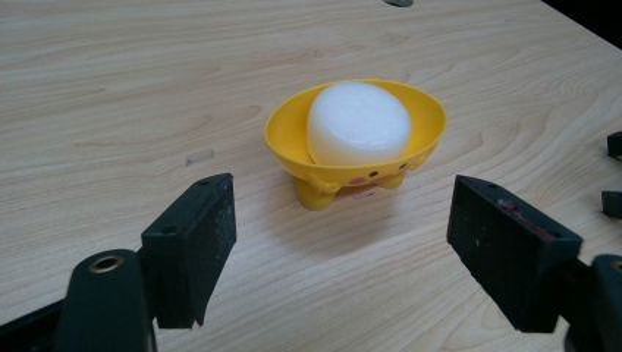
The bowl near 289,131 sits 211 mm from the camera.
The spot at 6,248 sits 184 mm from the camera.
The white block near 357,123 sits 190 mm from the camera.
The spot at 96,261 sits 64 mm from the camera.
The spot at 289,336 sits 176 mm from the camera.
The spot at 34,69 sits 271 mm from the camera.
